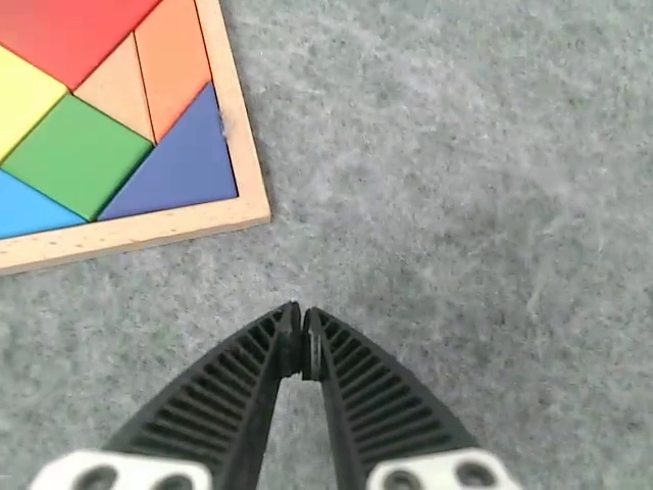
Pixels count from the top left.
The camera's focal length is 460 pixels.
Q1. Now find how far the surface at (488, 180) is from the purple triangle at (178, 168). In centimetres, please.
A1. 13

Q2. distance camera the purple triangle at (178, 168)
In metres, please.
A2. 0.17

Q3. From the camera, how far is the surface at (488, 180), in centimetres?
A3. 20

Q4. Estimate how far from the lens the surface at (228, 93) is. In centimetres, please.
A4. 18

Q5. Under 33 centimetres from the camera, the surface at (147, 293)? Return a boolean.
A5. True

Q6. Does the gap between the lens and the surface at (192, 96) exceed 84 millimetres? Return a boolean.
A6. True

